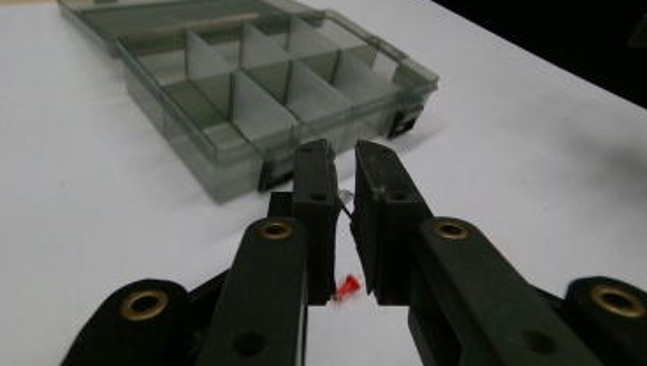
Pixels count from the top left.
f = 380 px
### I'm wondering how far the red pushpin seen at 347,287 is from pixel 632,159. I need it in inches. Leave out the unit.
13.5

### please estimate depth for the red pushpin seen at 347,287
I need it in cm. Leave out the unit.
19.1

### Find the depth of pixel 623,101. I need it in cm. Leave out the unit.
47.1

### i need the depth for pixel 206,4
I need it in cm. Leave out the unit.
38.5

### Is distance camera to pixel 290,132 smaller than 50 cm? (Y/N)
Y

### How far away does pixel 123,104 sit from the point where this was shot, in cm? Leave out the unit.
25.7

